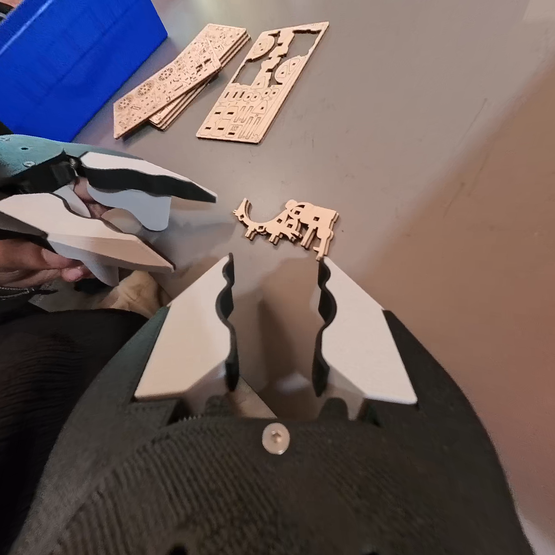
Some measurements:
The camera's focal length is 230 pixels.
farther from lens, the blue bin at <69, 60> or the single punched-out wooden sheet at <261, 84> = blue bin
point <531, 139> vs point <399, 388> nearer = point <399, 388>
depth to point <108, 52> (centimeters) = 35.2
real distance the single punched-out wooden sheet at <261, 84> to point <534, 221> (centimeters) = 26.9
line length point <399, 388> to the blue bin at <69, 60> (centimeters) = 53.8
